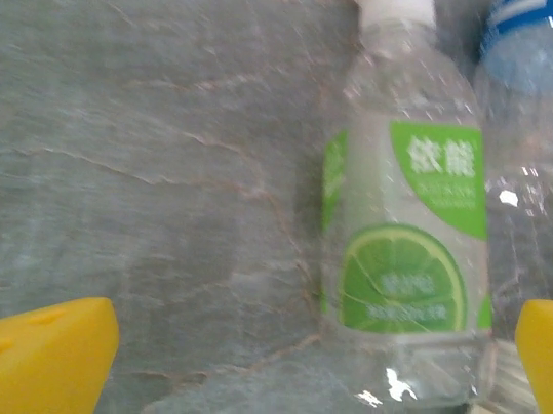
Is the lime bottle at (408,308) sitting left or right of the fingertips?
right
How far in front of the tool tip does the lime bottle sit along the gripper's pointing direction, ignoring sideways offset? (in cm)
2.9 cm
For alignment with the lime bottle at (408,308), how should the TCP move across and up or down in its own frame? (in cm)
right by 3.0 cm and down by 2.6 cm
